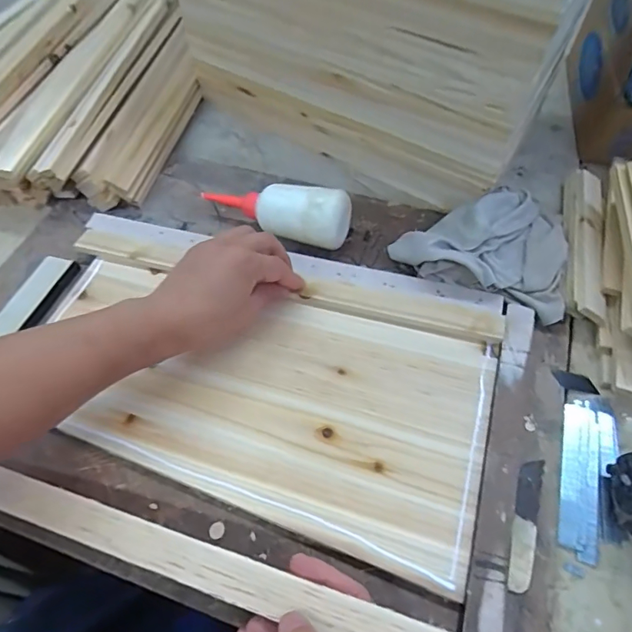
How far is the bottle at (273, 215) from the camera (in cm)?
50.9
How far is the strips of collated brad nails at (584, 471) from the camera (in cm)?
38.3
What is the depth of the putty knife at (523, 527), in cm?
36.1
